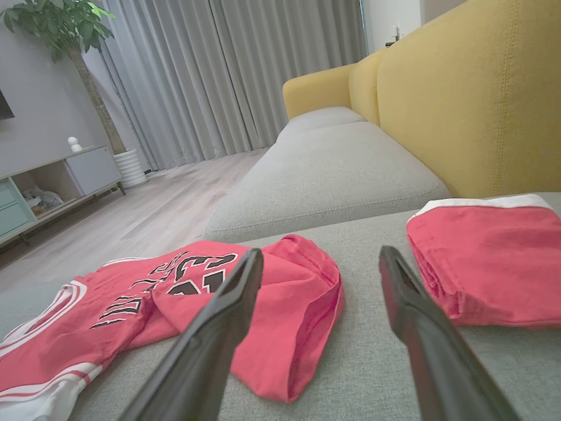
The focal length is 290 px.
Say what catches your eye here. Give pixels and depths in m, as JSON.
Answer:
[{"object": "yellow backrest", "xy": [527, 88], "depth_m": 0.422}]

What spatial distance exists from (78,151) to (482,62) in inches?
114.44

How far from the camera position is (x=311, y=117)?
2.20 metres

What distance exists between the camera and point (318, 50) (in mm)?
3267

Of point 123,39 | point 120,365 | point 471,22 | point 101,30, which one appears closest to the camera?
point 120,365

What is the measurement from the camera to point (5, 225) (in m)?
1.93

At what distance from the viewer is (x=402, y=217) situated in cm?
40.4

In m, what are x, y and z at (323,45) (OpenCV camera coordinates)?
(0.477, -1.804, 3.244)

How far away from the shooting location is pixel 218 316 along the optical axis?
78 mm

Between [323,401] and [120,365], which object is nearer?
[323,401]

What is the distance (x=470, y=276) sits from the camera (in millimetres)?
194

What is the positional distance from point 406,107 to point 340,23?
2.76 meters

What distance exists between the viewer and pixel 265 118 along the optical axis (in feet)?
11.81

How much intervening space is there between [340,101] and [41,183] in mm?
2557

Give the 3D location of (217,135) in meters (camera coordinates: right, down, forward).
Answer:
(-0.764, -0.908, 3.747)

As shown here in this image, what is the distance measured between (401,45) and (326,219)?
2.632ft

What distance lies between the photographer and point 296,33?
3230 mm

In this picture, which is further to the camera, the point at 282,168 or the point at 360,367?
the point at 282,168
